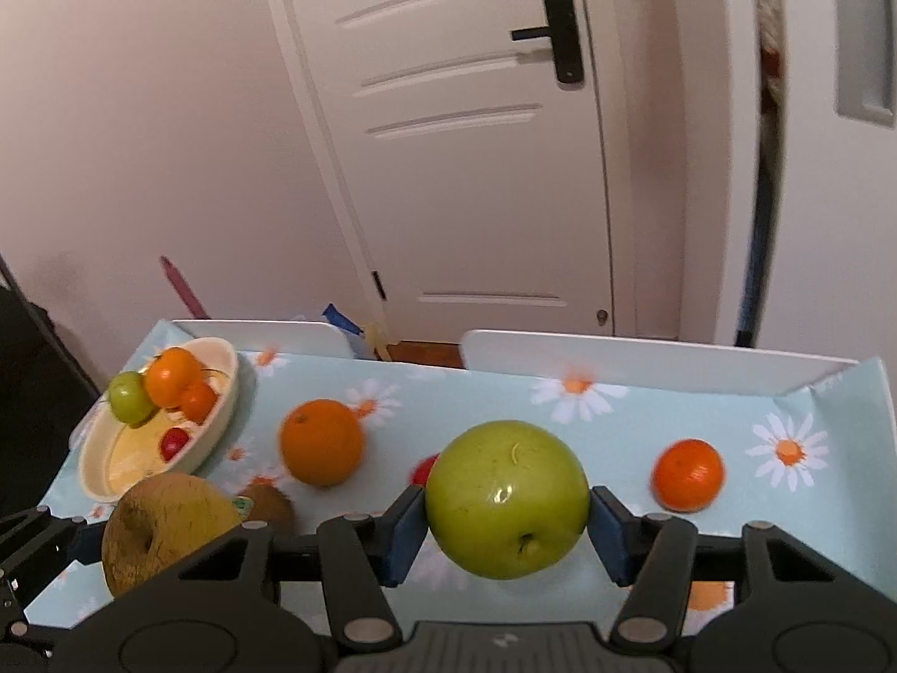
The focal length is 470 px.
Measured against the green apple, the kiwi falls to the left in the image.
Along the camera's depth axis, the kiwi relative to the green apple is farther.
